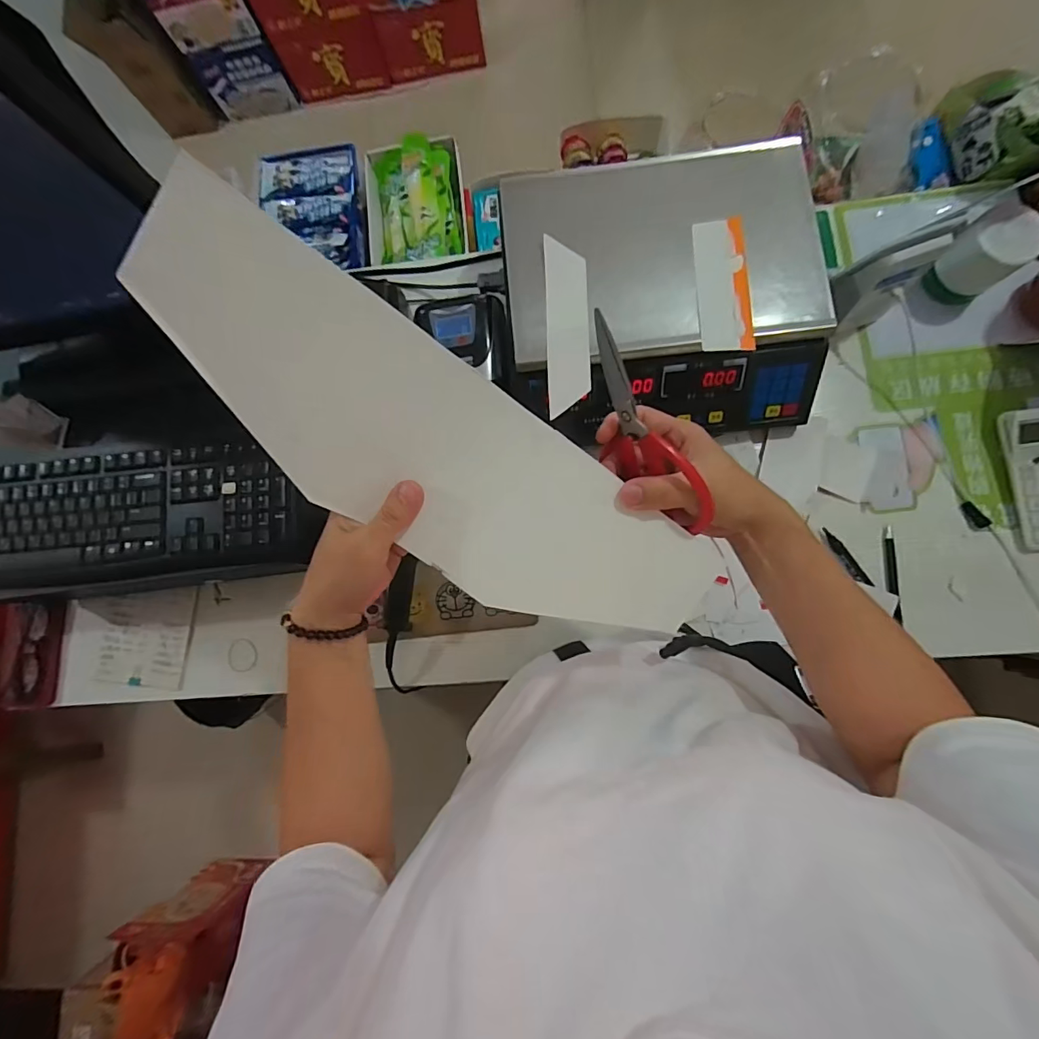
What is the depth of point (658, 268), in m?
0.49
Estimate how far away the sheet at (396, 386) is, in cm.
29.9
